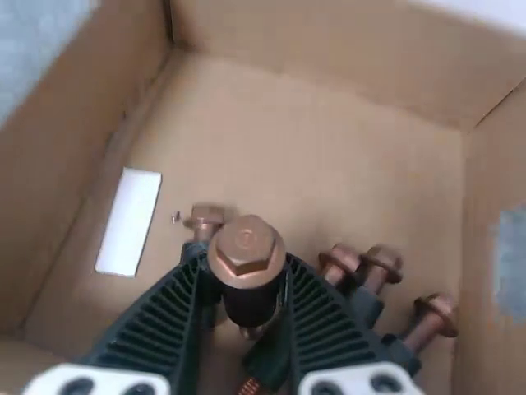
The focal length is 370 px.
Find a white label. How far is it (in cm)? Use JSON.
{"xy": [128, 220], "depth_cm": 17.7}
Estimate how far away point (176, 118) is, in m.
0.204
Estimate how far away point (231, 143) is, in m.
0.203
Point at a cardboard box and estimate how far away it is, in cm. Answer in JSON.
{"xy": [271, 132], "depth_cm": 21.0}
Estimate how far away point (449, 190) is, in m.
0.211
